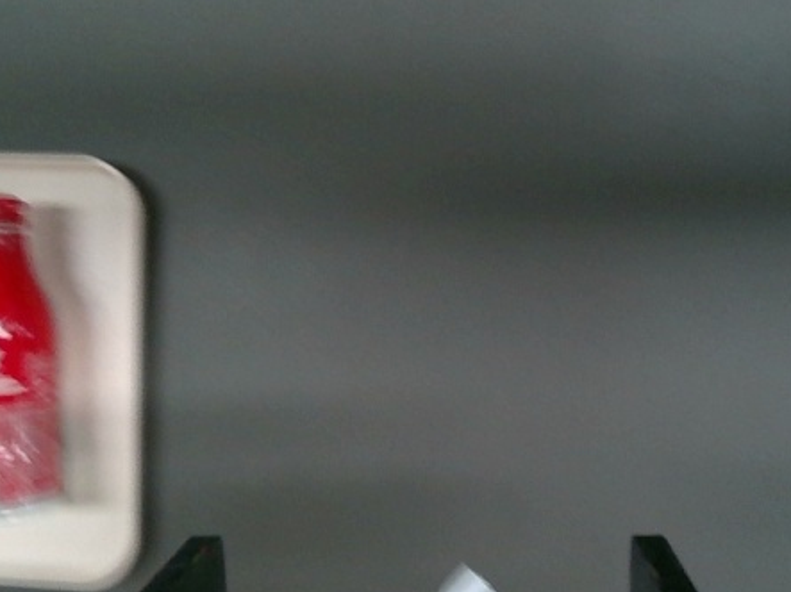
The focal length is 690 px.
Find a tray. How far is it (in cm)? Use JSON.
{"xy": [75, 544], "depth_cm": 42.6}
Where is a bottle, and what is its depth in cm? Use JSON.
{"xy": [4, 364], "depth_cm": 38.6}
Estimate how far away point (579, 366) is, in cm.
41.4
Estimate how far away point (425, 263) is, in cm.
41.7
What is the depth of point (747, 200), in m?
0.407
